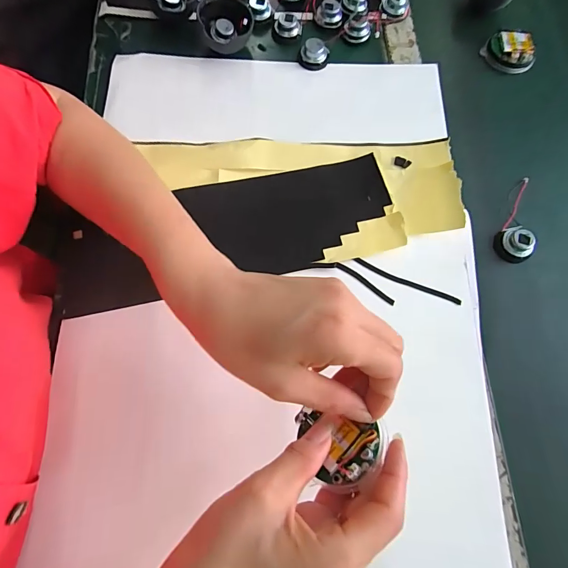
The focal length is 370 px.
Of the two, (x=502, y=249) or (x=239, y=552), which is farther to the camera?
(x=502, y=249)

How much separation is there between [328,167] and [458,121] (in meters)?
0.278

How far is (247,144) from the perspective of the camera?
388 millimetres

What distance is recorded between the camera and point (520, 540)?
0.293 metres

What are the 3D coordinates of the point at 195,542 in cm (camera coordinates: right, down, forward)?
(-4.5, 13.1, 18.9)

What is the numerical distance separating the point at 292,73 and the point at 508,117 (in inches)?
12.10

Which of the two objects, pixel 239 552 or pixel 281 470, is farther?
pixel 281 470

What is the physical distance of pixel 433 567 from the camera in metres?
0.293

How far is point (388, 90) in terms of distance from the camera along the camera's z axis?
0.444m

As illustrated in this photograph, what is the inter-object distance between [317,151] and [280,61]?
138mm

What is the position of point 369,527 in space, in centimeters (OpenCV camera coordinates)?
(4.3, 12.3, 18.8)

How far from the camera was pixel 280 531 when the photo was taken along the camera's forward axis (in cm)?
18.6

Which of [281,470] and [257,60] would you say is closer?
[281,470]

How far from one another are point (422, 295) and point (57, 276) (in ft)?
1.113

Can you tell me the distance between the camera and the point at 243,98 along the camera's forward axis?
44.6cm

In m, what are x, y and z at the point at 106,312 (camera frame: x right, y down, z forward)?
(-0.158, 0.026, 0.331)

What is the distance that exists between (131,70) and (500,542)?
1.898 ft

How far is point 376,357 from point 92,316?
0.256 meters

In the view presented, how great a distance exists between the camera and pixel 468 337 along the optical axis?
33.9cm

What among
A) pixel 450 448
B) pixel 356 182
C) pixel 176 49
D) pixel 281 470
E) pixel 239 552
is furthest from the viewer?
pixel 176 49

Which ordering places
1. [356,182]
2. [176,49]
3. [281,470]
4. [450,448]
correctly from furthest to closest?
[176,49]
[356,182]
[450,448]
[281,470]

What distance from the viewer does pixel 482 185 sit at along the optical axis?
1.916 feet

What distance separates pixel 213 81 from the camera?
1.434ft
